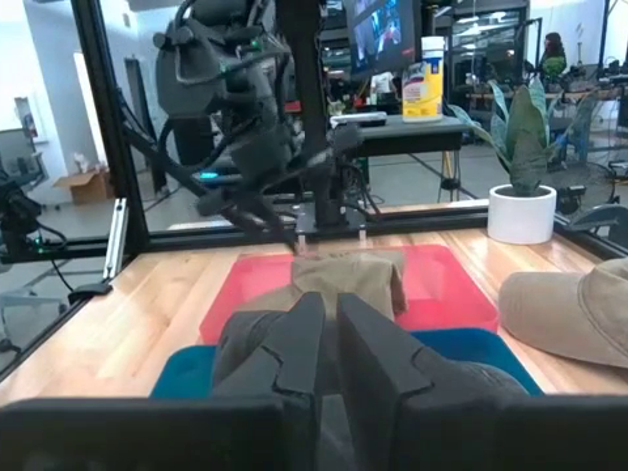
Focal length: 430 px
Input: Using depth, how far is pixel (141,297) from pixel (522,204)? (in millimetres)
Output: 582 mm
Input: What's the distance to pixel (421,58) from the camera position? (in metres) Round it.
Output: 1.03 m
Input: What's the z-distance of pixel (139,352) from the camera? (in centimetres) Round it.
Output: 46 cm
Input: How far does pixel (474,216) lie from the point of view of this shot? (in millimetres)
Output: 767 mm
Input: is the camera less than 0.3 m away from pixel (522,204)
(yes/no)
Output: no
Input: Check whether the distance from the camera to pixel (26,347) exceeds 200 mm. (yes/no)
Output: yes
